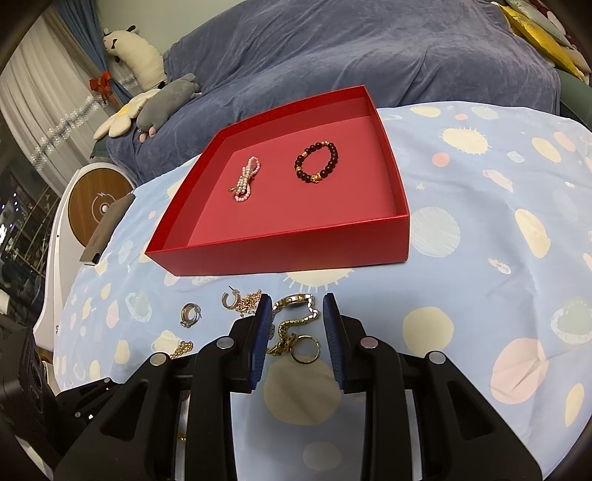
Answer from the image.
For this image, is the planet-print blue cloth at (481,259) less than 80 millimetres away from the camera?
No
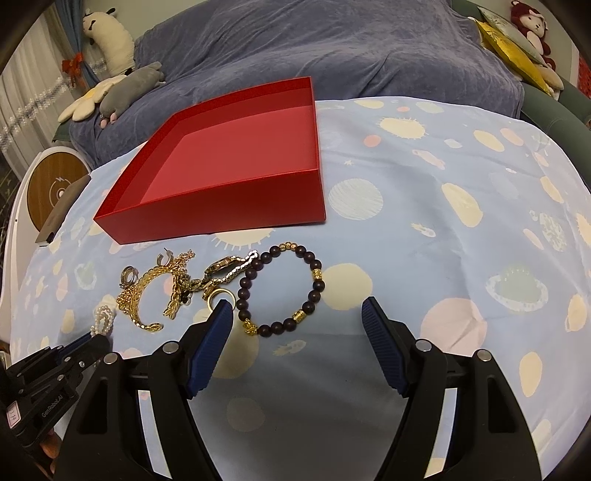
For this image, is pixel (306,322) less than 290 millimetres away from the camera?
Yes
